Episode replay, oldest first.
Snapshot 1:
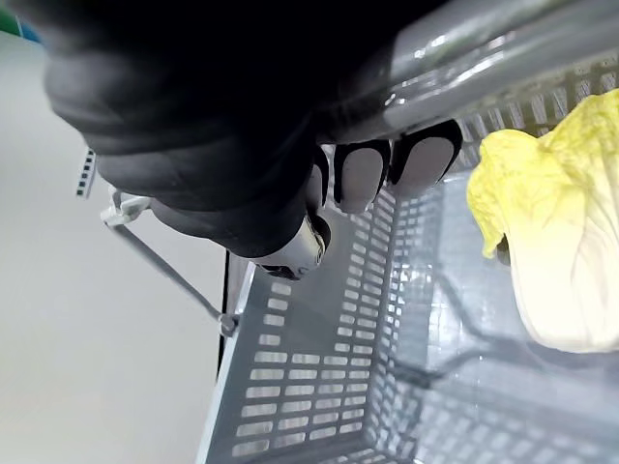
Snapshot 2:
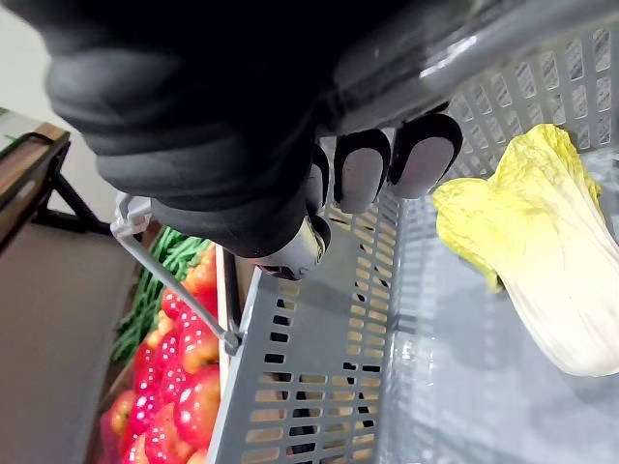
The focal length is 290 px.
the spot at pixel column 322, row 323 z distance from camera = 235 mm.
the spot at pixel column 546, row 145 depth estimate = 195 mm.
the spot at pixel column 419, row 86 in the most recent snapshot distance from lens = 61 mm.
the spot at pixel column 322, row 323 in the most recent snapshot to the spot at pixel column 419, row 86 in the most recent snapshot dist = 200 mm.
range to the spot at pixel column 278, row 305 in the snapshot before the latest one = 259 mm.
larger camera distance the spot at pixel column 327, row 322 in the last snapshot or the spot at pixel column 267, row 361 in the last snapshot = The spot at pixel column 327, row 322 in the last snapshot.
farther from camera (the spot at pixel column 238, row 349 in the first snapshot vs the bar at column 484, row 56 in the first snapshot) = The spot at pixel column 238, row 349 in the first snapshot.
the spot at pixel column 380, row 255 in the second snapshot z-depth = 300 mm.
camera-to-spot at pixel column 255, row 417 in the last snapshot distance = 187 mm.
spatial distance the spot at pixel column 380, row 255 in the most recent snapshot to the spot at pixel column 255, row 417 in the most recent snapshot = 187 mm.
